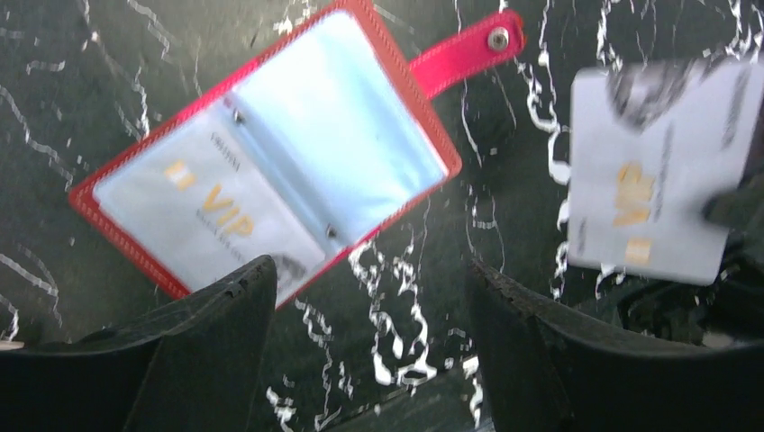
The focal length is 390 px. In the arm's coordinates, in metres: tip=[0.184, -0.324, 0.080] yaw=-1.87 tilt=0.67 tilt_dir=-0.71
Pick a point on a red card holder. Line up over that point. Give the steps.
Red card holder: at (290, 164)
Going straight down, the gripper lands at: (338, 227)
Error right in the picture ≈ -0.022 m
Error up in the picture ≈ 0.033 m
Picture right, in the arm's axes = (cos(yaw), sin(yaw)) = (cos(-1.87), sin(-1.87)) = (-0.295, -0.956)
Picture up, in the arm's axes = (-sin(yaw), cos(yaw)) = (0.956, -0.295)
Move = error right × picture right + error up × picture up = -0.022 × (-0.295, -0.956) + 0.033 × (0.956, -0.295) = (0.038, 0.011) m
Target = tip + move = (0.184, -0.324) + (0.038, 0.011) = (0.222, -0.313) m
Distance to move = √(0.038² + 0.011²) = 0.040 m
Lined up before the move (within 0.02 m)? 0.040 ≥ 0.02, so no
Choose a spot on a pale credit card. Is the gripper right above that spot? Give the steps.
Pale credit card: at (664, 116)
Going straight down, the gripper lands at: (338, 227)
Error right in the picture ≈ 0.098 m
Error up in the picture ≈ 0.056 m
Picture right, in the arm's axes = (cos(yaw), sin(yaw)) = (cos(-1.87), sin(-1.87)) = (-0.295, -0.956)
Picture up, in the arm's axes = (-sin(yaw), cos(yaw)) = (0.956, -0.295)
Move = error right × picture right + error up × picture up = 0.098 × (-0.295, -0.956) + 0.056 × (0.956, -0.295) = (0.025, -0.110) m
Target = tip + move = (0.184, -0.324) + (0.025, -0.110) = (0.209, -0.434) m
Distance to move = √(0.025² + (-0.110)²) = 0.113 m
Lined up (within 0.02 m)? 0.113 ≥ 0.02, so no
